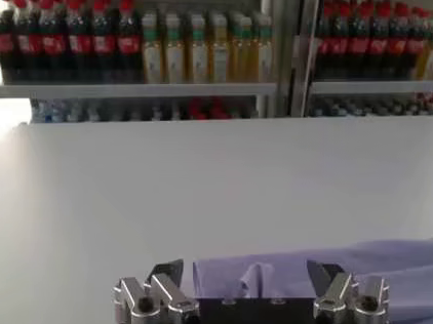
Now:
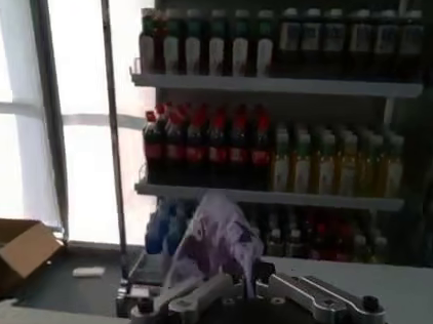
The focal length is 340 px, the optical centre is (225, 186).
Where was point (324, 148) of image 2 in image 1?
[194, 31]
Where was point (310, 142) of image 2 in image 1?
[179, 26]
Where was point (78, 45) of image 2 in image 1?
out of view
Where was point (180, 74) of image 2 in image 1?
out of view
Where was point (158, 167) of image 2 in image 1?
[12, 64]
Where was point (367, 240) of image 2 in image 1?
hidden
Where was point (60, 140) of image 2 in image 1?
out of view
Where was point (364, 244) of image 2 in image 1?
hidden
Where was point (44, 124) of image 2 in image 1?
out of view
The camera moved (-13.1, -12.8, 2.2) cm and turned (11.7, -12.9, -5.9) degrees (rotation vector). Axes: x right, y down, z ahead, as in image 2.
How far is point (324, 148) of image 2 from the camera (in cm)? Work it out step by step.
In image 1: (194, 31)
Lens distortion: small
Corrected for the turn = (194, 31) rotated by (-11.7, 12.9, 5.9) degrees = (282, 109)
Disparity in x = 282 - 324 = -42 px
Pixels from centre = 282 - 225 = 57 px
Depth = (focal length * move right - pixels from centre * move ahead) / disparity = (340 * (-13.1) - 57 * 2.2) / (-42) = (-4454 - 125.4) / (-42) = -4579.4 / (-42) = 109.0 cm
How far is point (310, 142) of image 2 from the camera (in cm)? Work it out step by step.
In image 1: (179, 26)
Lens distortion: small
Corrected for the turn = (179, 26) rotated by (-11.7, 12.9, 5.9) degrees = (269, 105)
Disparity in x = 269 - 310 = -41 px
Pixels from centre = 269 - 225 = 44 px
Depth = (focal length * move right - pixels from centre * move ahead) / disparity = (340 * (-13.1) - 44 * 2.2) / (-41) = (-4454 - 96.8) / (-41) = -4550.8 / (-41) = 111.0 cm
